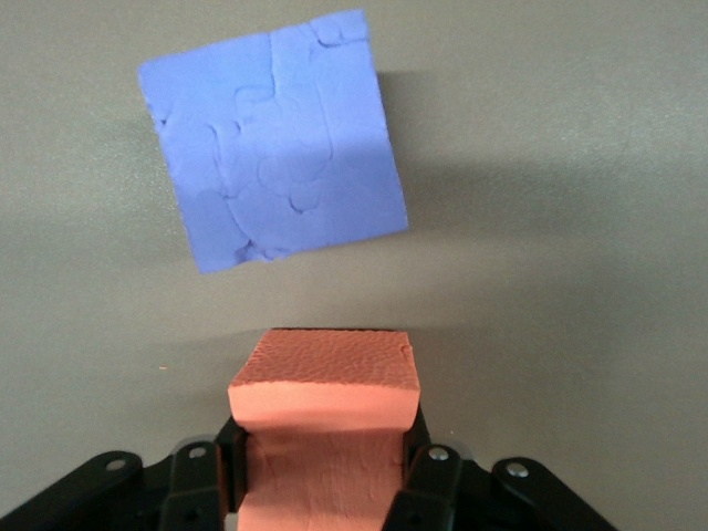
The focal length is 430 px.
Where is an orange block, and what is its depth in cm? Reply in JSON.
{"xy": [325, 401], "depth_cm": 12.9}
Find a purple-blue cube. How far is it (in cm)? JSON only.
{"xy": [269, 121], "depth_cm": 11.1}
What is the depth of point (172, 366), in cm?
18.9
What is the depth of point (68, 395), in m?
0.191
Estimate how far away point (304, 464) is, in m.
0.132
